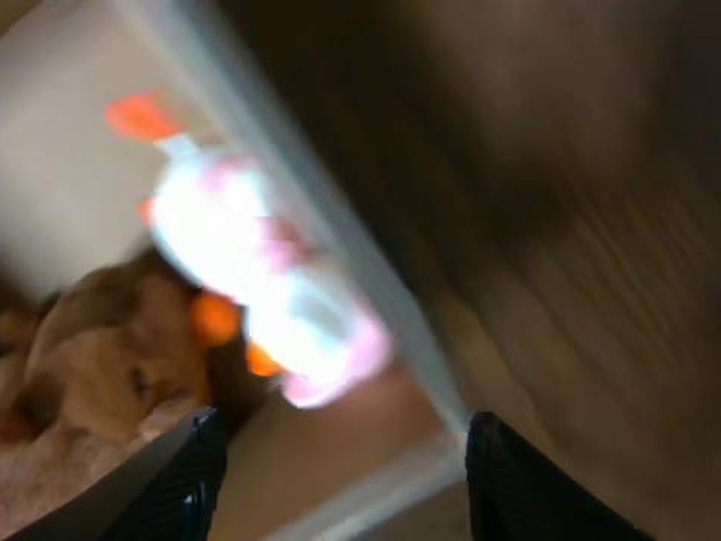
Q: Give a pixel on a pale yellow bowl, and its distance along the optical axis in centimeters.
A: I can't tell, because I don't see any pale yellow bowl.
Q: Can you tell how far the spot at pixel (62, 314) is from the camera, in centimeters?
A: Depth: 16.4 cm.
